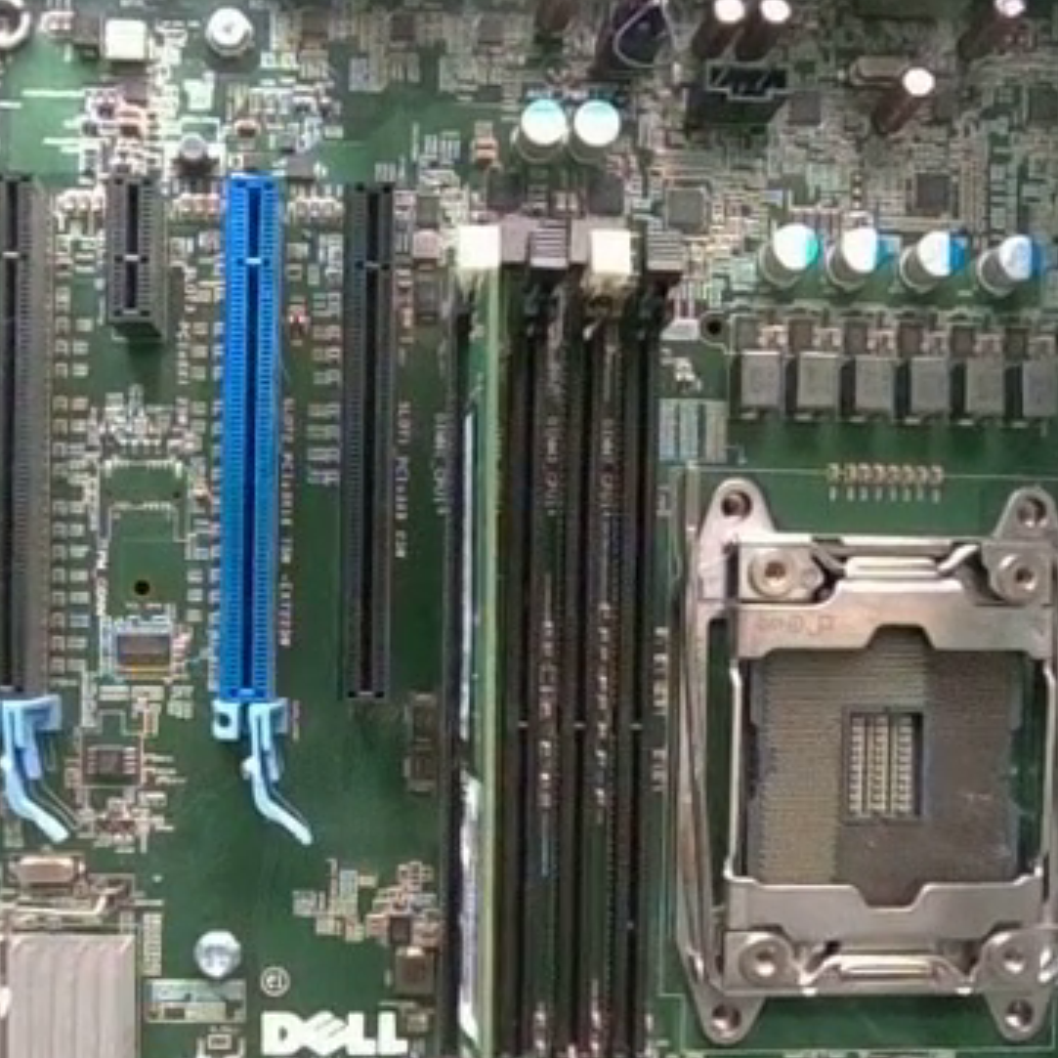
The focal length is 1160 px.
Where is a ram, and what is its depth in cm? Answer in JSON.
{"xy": [476, 678], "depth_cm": 18.9}
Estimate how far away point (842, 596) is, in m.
0.206
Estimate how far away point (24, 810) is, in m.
0.191
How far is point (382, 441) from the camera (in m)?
0.204
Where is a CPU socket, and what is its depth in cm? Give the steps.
Pixel: (883, 742)
Edge pixels: (888, 537), (888, 994)
Size in pixels = 994 − 537 = 457 px
True size ≈ 8.4 cm
Distance = focal length × true size ÷ size in pixels = 1160 × 8.4 ÷ 457 = 21.3 cm
